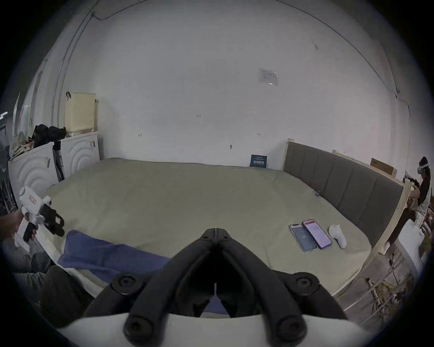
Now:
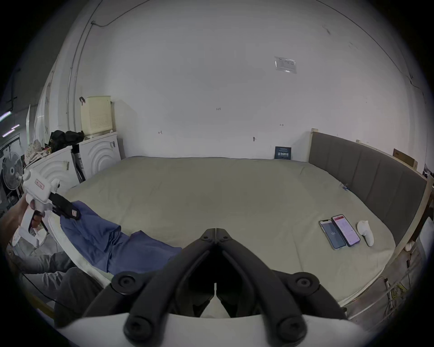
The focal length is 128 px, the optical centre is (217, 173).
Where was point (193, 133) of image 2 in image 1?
[172, 138]
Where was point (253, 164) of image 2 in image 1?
[228, 171]
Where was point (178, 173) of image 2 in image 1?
[155, 177]
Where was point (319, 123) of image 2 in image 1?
[295, 134]
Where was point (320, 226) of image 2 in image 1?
[290, 230]
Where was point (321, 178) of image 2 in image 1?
[294, 185]
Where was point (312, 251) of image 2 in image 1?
[282, 253]
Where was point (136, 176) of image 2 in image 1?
[114, 177]
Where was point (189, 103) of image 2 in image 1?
[171, 108]
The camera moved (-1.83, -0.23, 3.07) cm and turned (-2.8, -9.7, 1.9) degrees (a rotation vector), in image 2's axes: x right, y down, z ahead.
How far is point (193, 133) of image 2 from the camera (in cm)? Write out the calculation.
Same point in image 1: (172, 138)
Lens distortion: small
Corrected for the turn = (172, 138) rotated by (2.8, 9.7, -1.9) degrees = (194, 134)
Shift in x = 194 − 193 = 1 px, too small to triangulate
Depth by eye ≈ 122.0 cm
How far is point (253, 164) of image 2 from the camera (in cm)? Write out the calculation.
Same point in image 1: (228, 171)
Lens distortion: small
Corrected for the turn = (228, 171) rotated by (2.8, 9.7, -1.9) degrees = (250, 164)
Shift in x = 250 − 253 = -3 px, too small to triangulate
Depth by eye ≈ 102.1 cm
